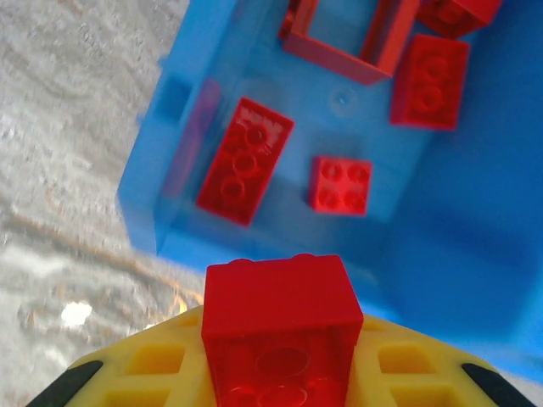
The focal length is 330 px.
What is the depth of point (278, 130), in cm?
17.7
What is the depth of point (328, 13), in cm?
19.3
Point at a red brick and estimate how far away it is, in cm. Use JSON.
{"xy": [278, 309], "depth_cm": 6.6}
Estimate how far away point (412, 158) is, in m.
0.22
